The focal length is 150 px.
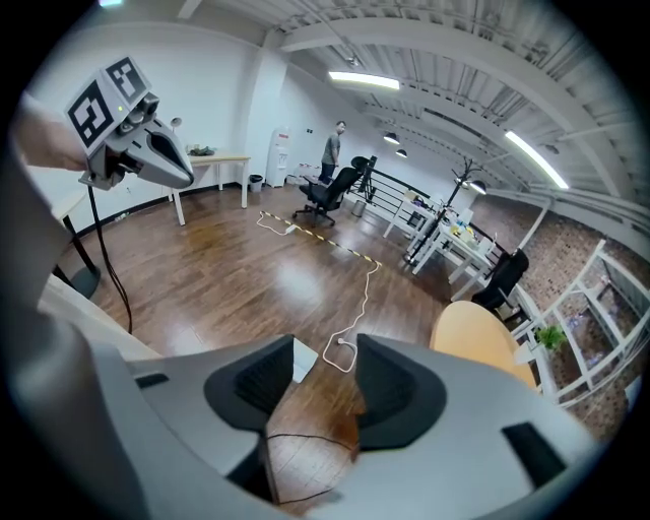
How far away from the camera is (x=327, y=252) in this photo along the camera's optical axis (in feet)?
5.97

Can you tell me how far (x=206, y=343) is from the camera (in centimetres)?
74.4

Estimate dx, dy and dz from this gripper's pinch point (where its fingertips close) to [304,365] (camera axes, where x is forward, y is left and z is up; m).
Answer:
(0.701, 0.114, -0.604)

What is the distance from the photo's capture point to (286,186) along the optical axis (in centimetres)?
333.3

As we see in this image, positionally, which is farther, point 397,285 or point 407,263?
point 407,263

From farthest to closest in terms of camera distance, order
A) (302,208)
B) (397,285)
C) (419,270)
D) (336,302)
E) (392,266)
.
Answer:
(302,208)
(419,270)
(392,266)
(397,285)
(336,302)

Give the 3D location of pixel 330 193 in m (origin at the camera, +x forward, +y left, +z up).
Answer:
(1.861, -0.084, 0.822)

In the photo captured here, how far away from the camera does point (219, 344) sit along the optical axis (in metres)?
0.78

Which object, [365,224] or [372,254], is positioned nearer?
[372,254]

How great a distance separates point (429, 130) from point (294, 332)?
5697mm

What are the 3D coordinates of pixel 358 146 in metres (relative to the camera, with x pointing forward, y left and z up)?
(4.807, -1.252, 4.084)

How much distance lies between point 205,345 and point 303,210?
2.03 metres

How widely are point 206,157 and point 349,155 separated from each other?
15.967 ft

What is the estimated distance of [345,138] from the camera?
4113mm

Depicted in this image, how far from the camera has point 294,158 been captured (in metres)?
3.29

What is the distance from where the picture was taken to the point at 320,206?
6.871 feet

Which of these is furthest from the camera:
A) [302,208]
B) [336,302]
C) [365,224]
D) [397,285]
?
[365,224]

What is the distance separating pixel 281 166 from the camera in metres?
2.88

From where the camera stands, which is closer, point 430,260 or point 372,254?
point 372,254

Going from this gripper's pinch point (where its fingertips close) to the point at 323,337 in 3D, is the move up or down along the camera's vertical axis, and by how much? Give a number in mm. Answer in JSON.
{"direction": "down", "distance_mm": 536}

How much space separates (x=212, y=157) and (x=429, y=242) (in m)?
3.20

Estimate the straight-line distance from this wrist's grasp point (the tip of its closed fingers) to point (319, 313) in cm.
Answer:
114.8

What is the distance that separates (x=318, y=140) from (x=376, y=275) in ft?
12.51

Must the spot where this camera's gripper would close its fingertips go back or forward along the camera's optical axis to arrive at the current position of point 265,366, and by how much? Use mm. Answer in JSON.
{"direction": "back", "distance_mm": 32}

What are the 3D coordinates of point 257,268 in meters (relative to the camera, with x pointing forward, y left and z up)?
(1.332, 0.614, -0.104)

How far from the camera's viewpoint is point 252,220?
6.156ft

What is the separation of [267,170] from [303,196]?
3.260 feet
